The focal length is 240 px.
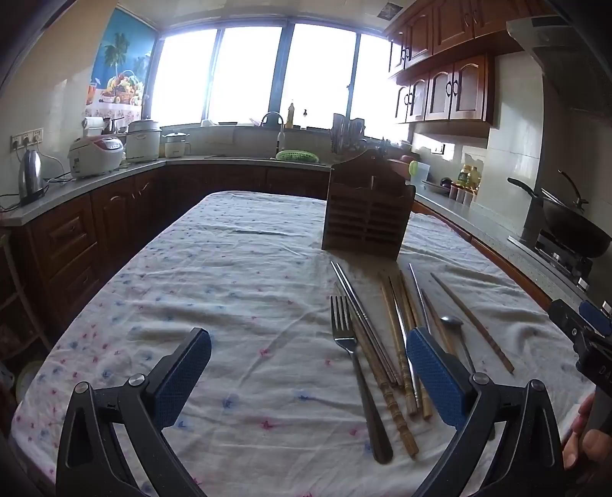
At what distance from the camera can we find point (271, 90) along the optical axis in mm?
1706

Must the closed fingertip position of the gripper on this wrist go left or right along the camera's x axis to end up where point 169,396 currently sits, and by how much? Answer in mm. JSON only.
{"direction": "left", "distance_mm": 48}

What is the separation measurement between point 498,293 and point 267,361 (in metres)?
0.374

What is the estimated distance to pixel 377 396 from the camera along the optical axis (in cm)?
15.6

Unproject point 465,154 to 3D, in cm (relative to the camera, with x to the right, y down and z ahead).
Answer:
(103.1, -70.9, 119.2)

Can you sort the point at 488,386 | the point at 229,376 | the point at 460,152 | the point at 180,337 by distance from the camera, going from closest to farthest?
the point at 488,386, the point at 229,376, the point at 180,337, the point at 460,152

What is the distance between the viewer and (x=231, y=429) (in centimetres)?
12.3

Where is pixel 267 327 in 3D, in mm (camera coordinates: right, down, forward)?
(-42, 66, 227)

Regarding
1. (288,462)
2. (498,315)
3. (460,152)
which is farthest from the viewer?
(460,152)

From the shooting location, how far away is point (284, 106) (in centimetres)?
179.2

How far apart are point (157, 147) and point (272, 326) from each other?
1.705 m

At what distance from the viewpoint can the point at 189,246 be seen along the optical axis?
0.404 meters

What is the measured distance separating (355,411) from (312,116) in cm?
221.6

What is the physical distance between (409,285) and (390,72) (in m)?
1.894

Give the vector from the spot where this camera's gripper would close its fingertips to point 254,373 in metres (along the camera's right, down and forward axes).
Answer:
(-0.045, 0.056, 0.042)

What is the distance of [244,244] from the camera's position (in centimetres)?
42.6

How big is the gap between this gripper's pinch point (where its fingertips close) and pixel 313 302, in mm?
144

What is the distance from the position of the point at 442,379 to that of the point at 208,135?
7.165 ft

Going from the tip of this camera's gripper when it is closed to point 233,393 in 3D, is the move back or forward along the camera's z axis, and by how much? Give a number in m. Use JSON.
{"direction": "forward", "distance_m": 0.021}

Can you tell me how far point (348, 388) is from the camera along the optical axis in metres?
0.164

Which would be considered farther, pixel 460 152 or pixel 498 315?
pixel 460 152

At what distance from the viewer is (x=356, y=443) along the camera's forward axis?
0.119 m

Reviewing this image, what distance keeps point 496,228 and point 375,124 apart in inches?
69.96

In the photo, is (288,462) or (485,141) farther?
(485,141)

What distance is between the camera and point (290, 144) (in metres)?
1.762

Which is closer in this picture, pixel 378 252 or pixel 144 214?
pixel 378 252

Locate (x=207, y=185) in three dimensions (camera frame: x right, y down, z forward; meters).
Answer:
(-0.658, -0.488, 1.349)
